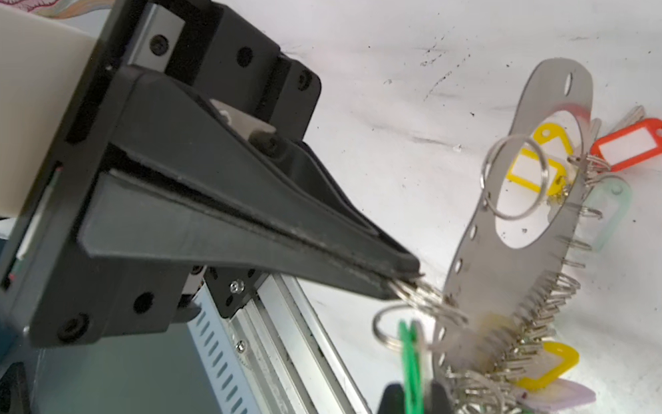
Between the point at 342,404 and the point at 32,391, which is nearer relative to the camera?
the point at 342,404

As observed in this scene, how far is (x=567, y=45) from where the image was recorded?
0.27 metres

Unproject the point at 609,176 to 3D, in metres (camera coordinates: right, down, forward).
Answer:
(0.171, -0.017, 0.249)

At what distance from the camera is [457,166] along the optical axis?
31.6cm

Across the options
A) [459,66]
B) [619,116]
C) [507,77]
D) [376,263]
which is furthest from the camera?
[459,66]

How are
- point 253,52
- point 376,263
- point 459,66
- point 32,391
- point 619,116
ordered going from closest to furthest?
point 376,263
point 253,52
point 619,116
point 459,66
point 32,391

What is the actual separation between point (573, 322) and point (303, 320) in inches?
8.71

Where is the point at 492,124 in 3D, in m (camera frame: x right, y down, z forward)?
(0.116, -0.056, 0.302)

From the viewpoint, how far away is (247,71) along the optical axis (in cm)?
15.8

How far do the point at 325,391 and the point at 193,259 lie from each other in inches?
11.13

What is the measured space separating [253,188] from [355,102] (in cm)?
28.7

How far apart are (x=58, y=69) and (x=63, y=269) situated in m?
0.05

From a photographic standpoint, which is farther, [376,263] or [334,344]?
[334,344]

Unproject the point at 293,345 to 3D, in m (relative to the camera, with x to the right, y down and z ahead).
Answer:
(-0.028, 0.106, 0.397)

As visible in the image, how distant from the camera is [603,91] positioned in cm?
25.6

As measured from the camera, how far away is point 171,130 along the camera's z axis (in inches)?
4.69

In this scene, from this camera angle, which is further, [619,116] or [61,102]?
[619,116]

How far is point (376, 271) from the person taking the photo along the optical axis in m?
0.11

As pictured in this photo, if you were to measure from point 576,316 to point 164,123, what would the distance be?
0.810ft

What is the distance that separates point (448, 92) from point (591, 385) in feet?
0.68

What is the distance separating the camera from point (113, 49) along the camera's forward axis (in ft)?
0.45

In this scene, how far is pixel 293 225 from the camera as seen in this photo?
0.11m

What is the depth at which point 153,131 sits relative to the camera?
0.12 metres
